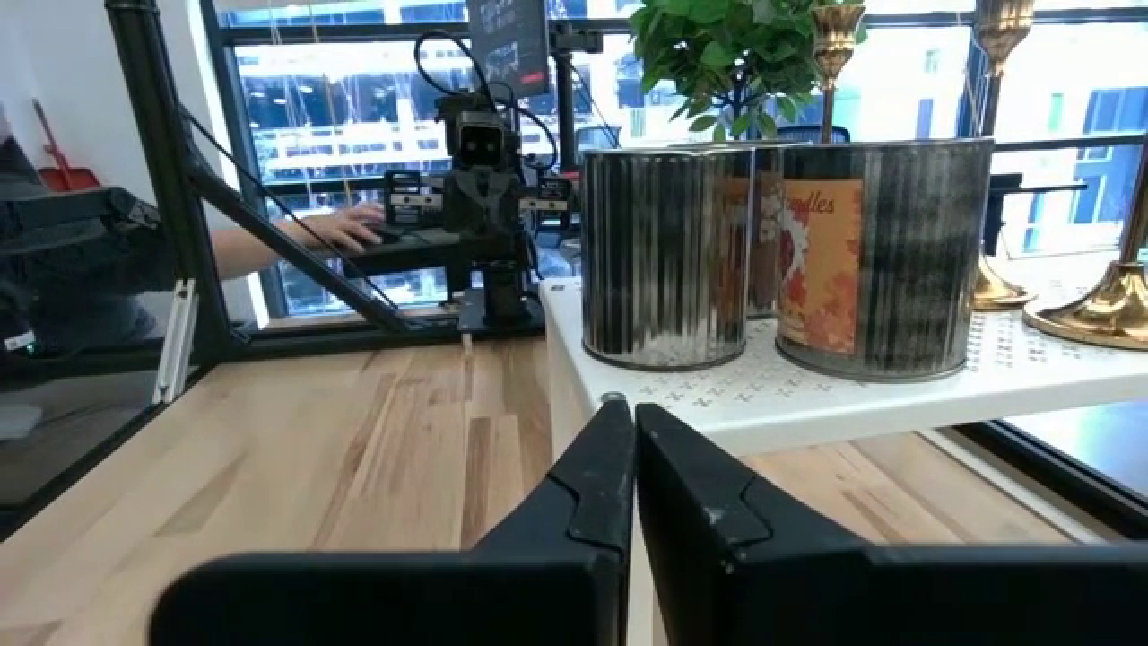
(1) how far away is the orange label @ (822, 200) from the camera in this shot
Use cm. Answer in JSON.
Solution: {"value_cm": 22.0}
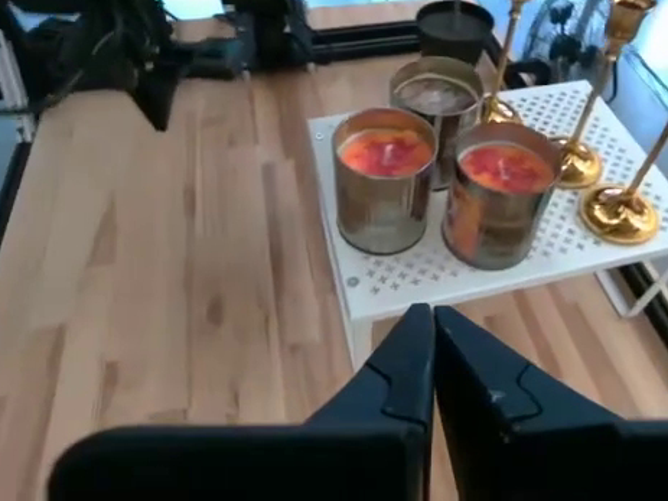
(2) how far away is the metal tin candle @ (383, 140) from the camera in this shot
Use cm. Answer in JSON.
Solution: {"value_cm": 34.8}
